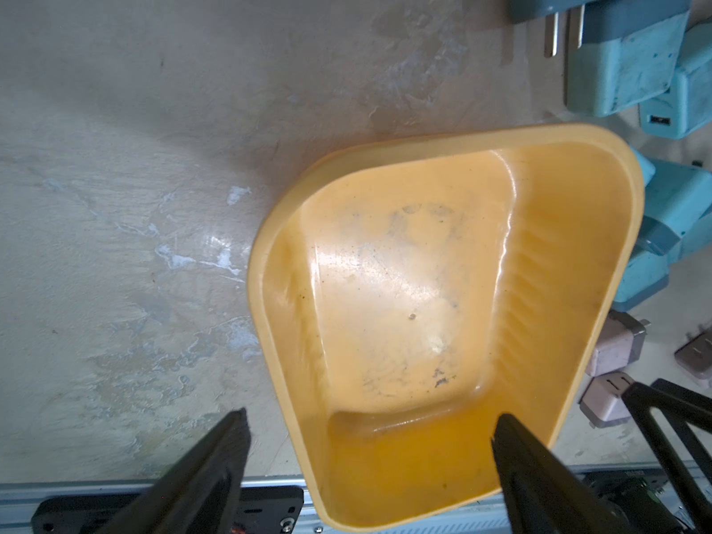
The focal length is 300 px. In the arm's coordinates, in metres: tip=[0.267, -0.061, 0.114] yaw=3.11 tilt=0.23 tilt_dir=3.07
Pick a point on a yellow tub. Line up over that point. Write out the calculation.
Yellow tub: pixel (439, 254)
Where the gripper would land: (340, 271)
Gap right in the picture ≈ 0.063 m
Gap up in the picture ≈ 0.005 m
Picture right, in the arm's axes = (cos(yaw), sin(yaw)) = (cos(3.11), sin(3.11)) = (-1.000, 0.032)
Picture up, in the arm's axes = (-sin(yaw), cos(yaw)) = (-0.032, -1.000)
Move = gap right × picture right + gap up × picture up = 0.063 × (-1.000, 0.032) + 0.005 × (-0.032, -1.000) = (-0.063, -0.003) m
Goal = tip + move = (0.267, -0.061) + (-0.063, -0.003) = (0.204, -0.064) m
Length of the move = √((-0.063)² + (-0.003)²) = 0.063 m
Lined up to begin with (within 0.02 m)? 0.063 ≥ 0.02, so no
